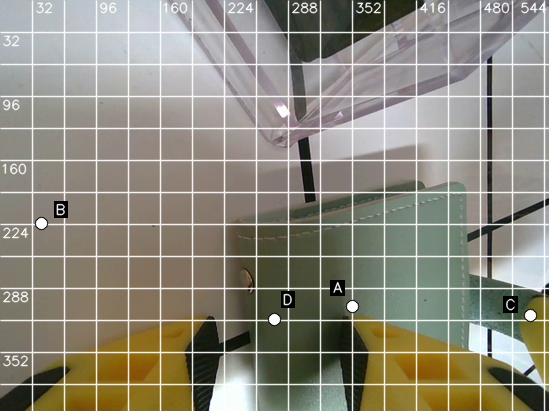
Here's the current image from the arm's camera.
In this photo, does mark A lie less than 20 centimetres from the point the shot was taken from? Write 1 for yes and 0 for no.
1
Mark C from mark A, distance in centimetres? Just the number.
6.7
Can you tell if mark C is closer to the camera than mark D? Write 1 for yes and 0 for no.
0
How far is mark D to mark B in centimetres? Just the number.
5.9
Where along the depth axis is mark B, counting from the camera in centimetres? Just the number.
7.1
